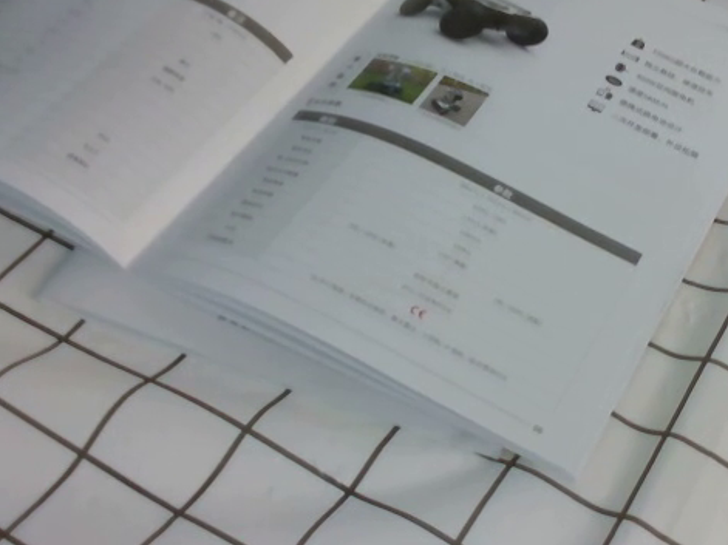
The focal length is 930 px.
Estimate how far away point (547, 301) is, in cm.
38.8
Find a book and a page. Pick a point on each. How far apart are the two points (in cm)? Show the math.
Book: at (449, 192), depth ≈ 41.2 cm
Page: at (479, 212), depth ≈ 40.8 cm
Difference across the image ≈ 1.7 cm
Depth difference = 41.2 − 40.8 = 0.4 cm
Straight-line distance = √(difference across the image² + depth difference²) = √(1.7² + 0.4²) = 1.7 cm
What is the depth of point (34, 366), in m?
0.377
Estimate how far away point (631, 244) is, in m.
0.409
